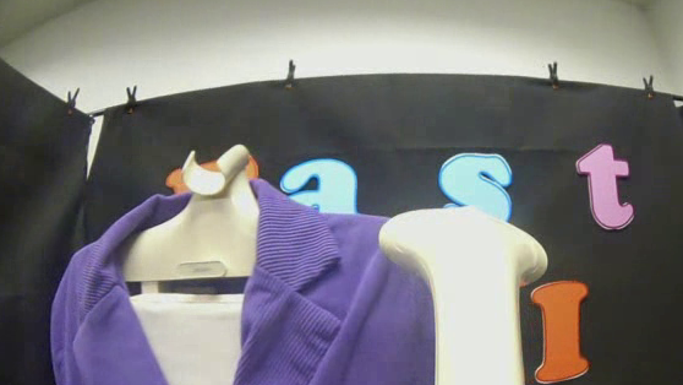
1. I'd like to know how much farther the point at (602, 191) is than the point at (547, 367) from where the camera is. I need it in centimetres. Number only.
15.9
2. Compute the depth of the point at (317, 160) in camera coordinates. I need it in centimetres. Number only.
109.4
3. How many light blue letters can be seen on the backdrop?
Two
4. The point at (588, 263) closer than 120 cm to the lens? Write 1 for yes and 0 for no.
1
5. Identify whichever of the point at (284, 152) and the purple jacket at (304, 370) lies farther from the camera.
point at (284, 152)
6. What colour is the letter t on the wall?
Pinkish purple
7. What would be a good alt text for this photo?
A purple jacket on a cream hanger beside a smooth cream object, in front of a black backdrop with colourful letters.
